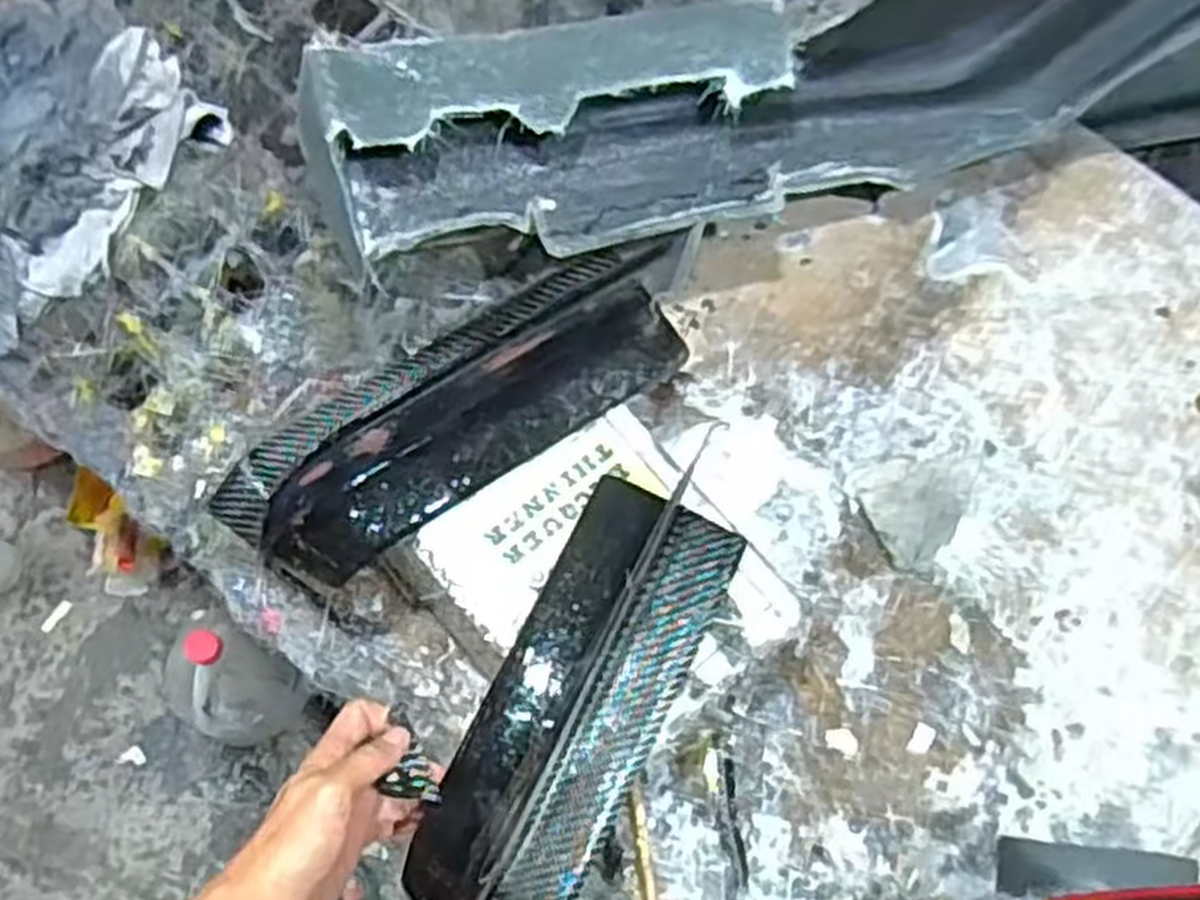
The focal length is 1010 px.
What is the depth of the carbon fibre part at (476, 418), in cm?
56.5
